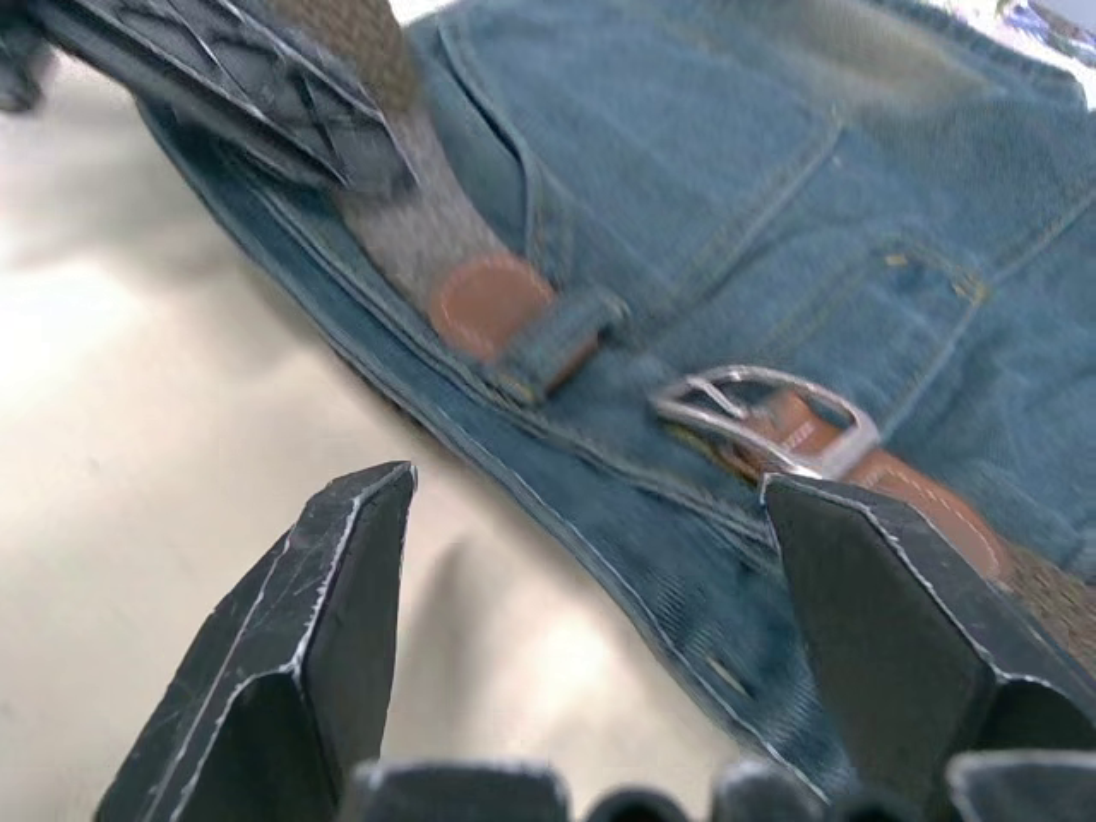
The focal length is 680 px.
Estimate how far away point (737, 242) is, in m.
0.203
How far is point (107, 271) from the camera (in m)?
0.166
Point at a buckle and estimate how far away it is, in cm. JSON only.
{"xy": [675, 403], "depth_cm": 15.7}
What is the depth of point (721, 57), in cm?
28.6
